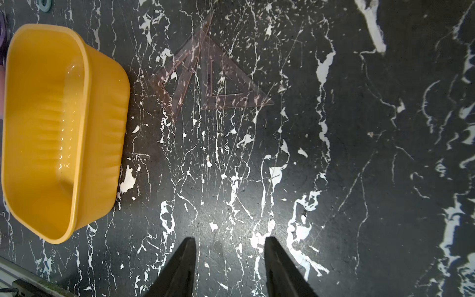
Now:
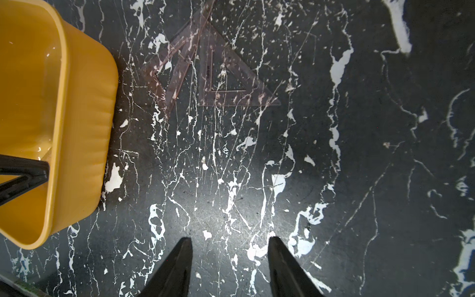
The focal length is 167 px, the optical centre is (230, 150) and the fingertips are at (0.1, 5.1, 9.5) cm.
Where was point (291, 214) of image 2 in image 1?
[289, 203]
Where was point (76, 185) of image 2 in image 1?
[96, 185]
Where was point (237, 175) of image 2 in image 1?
[238, 170]
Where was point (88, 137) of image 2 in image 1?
[105, 142]
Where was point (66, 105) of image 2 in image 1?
[87, 115]
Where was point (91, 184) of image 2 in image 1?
[108, 184]
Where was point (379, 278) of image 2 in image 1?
[372, 258]
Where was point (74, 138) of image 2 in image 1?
[93, 143]
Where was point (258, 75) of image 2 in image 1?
[253, 80]
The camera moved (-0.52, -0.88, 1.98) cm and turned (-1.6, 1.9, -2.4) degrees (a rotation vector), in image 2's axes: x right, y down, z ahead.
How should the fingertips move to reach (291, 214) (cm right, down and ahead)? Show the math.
Same point in image 1: (289, 203)
Lens distortion: small
With the camera's turn undone = (289, 203) rotated by (1.6, -1.9, 2.4) degrees = (280, 200)
Parallax in y = 200 - 214 = -14 px
Pixels from centre = 200 - 150 = 50 px
Depth = (focal length * move down - pixels from centre * move ahead) / parallax = (167 * (-0.88) - 50 * 1.98) / (-14) = (-146.96 - 99) / (-14) = -245.96 / (-14) = 17.6 cm
Right of the camera: about 6.5 cm
Down from the camera: about 6.3 cm
From the fingertips = (right, down, depth) - fingertips = (6.5, 6.3, 17.6) - (0.1, 5.1, 9.5) = (6.4, 1.2, 8.1) cm
Between the fingers? no
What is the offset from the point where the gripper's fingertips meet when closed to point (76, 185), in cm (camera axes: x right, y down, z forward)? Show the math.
Same point in image 1: (96, 185)
Lens distortion: small
With the camera's turn undone = (96, 185) rotated by (1.6, -1.9, 2.4) degrees = (86, 175)
Parallax in x = 86 - 76 = 10 px
Pixels from centre = 86 - 230 = -144 px
Depth = (focal length * move right - pixels from centre * move ahead) / parallax = (167 * (-0.52) - (-144) * 1.98) / 10 = (-86.84 - (-285.12)) / 10 = 198.28 / 10 = 19.8 cm
Right of the camera: about -18.4 cm
Down from the camera: about 3.9 cm
From the fingertips = (right, down, depth) - fingertips = (-18.4, 3.9, 19.8) - (0.1, 5.1, 9.5) = (-18.5, -1.2, 10.3) cm
Between the fingers? no
